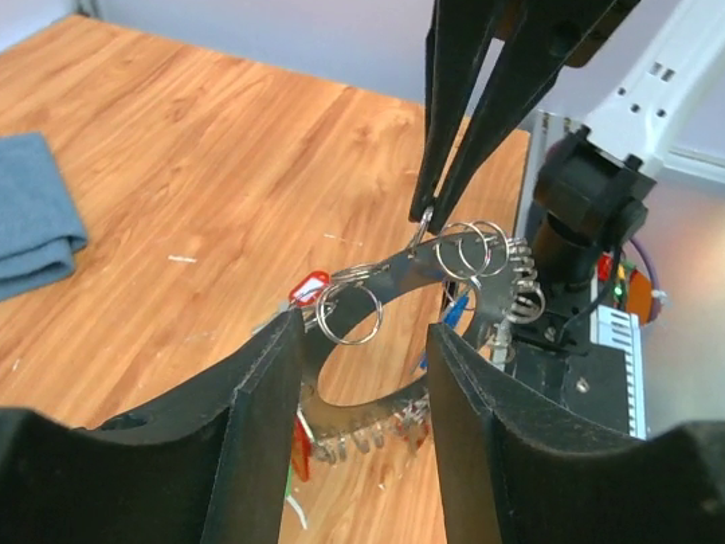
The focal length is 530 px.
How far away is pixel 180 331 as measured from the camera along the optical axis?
0.437 m

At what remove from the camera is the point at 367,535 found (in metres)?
0.348

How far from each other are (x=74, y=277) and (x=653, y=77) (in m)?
0.502

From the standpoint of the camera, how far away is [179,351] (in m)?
0.424

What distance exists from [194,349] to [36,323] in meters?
0.132

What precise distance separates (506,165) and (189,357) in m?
0.436

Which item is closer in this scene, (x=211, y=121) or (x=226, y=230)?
(x=226, y=230)

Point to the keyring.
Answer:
(463, 253)

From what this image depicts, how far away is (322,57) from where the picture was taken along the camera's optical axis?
30.46 inches

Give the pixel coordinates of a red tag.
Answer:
[312, 289]

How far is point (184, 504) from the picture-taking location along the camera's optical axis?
0.058 m

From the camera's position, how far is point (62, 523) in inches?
1.61

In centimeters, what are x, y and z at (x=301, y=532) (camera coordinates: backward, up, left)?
(-34.5, -17.1, 4.0)

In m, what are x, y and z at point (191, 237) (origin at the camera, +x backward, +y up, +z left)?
(-0.510, 0.034, 0.166)

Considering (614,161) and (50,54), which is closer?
(614,161)

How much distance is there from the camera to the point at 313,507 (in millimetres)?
356

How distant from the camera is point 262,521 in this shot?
0.100 m

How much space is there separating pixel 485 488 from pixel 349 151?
58.2 cm

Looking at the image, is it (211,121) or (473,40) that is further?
(211,121)
